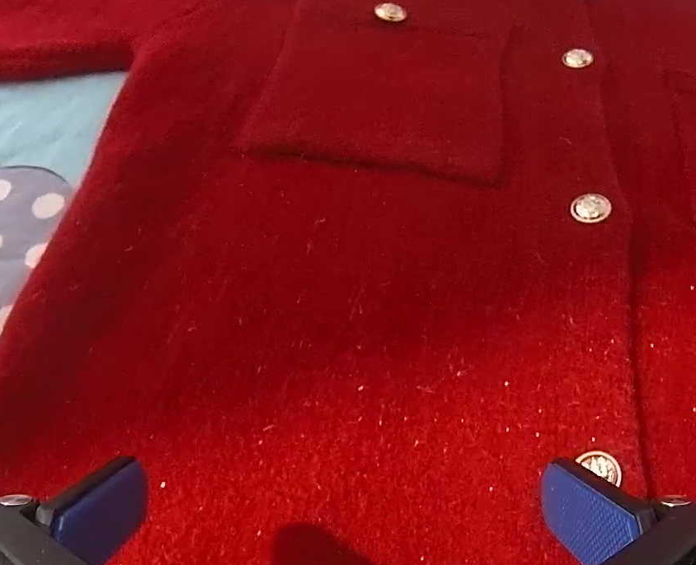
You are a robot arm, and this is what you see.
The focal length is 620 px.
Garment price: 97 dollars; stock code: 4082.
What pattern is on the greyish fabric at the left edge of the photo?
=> Pale polka dots
How far into the scene is the small red cardigan near 382,232, counting from the camera? Give it in centimetres.
=> 23.1 cm
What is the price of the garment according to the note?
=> The garment's price is 97 dollars.
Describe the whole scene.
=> A fuzzy red knitted garment with shiny metallic buttons and a pocket is spread out and fills most of the view. Light blue and spotted fabric shows at the left edge. Two blue-padded gripper fingers reach in from the bottom corners.
how far is it pixel 322,538 to the small red cardigan near 382,232
Give it in centimetres.
=> 11.3 cm
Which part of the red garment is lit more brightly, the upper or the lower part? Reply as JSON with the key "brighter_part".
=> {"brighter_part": "lower"}
